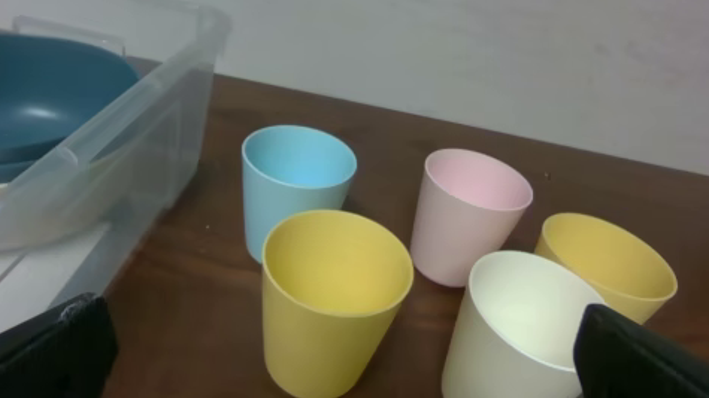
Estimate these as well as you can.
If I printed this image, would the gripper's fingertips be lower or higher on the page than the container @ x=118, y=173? In the image, the gripper's fingertips appear lower than the container @ x=118, y=173.
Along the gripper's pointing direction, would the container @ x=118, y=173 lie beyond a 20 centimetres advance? no
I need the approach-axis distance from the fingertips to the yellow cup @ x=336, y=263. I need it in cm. About 16 centimetres, forward only.
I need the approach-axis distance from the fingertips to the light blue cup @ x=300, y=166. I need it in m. Something like 0.25 metres.
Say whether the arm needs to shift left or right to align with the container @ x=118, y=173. Confirmed: left.
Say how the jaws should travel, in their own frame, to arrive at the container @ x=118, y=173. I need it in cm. In the end effector's frame, the offset from the fingertips to the container @ x=118, y=173 is 12 centimetres to the left, 4 centimetres down and 17 centimetres forward.
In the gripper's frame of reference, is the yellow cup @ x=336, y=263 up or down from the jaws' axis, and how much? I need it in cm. The up/down move of the end effector in its own frame that lines it up with the yellow cup @ x=336, y=263 is 10 centimetres down.
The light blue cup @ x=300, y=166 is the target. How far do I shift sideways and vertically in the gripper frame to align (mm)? The alignment correction needed for the light blue cup @ x=300, y=166 in the gripper's frame is 29 millimetres to the left and 78 millimetres down.
